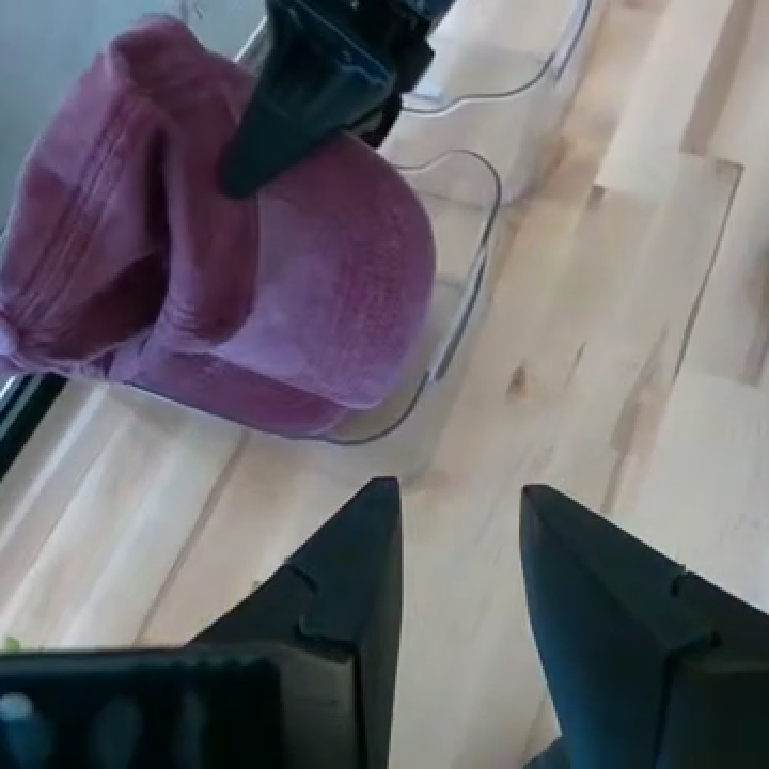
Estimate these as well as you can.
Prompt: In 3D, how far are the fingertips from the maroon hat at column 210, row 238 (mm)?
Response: 207 mm

